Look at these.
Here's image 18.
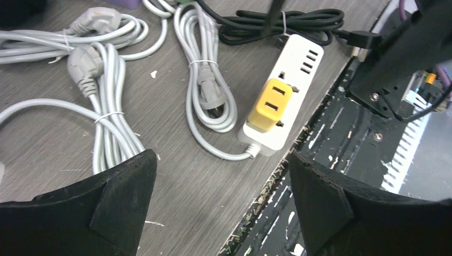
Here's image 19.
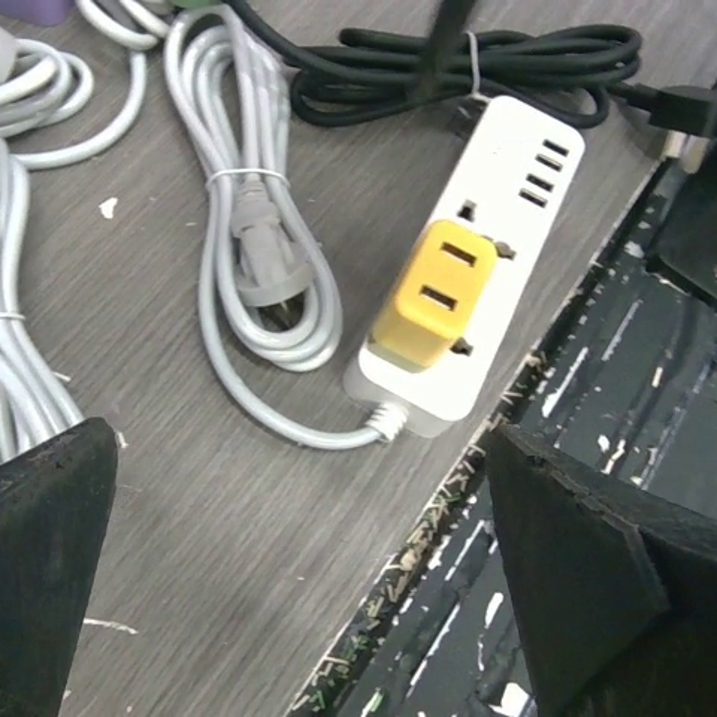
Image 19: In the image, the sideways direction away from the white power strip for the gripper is left.
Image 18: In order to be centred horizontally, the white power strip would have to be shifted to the left.
